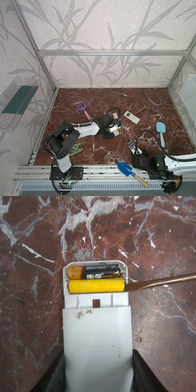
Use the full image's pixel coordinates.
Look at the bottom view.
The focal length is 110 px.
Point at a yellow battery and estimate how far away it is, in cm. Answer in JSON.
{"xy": [96, 286], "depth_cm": 8.4}
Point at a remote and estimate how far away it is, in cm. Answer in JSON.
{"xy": [97, 331], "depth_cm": 8.1}
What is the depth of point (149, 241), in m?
0.099
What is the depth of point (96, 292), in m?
0.086
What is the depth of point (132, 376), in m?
0.083
